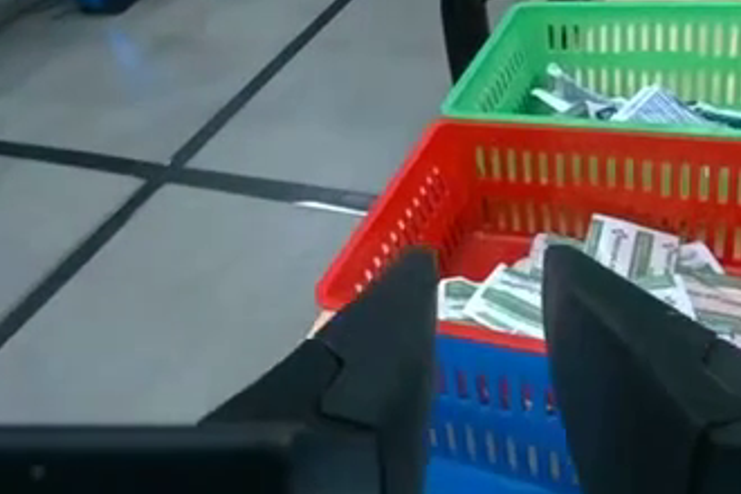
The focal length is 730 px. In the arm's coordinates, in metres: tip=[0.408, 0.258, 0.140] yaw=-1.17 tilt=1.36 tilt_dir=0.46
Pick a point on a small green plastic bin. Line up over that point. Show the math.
Small green plastic bin: at (739, 52)
Going straight down, the gripper lands: below the image
Offset right in the image ≈ 0.116 m
Offset up in the image ≈ 0.243 m
Image right, in the arm's axes = (cos(yaw), sin(yaw)) = (cos(-1.17), sin(-1.17)) = (0.390, -0.921)
Image up, in the arm's axes = (-sin(yaw), cos(yaw)) = (0.921, 0.390)
Move = offset right × image right + offset up × image up = 0.116 × (0.390, -0.921) + 0.243 × (0.921, 0.390) = (0.269, -0.012) m
New position = tip + move = (0.408, 0.258) + (0.269, -0.012) = (0.677, 0.246) m
Distance to move = √(0.269² + (-0.012)²) = 0.269 m
Already lined up (within 0.02 m)? 0.269 ≥ 0.02, so no
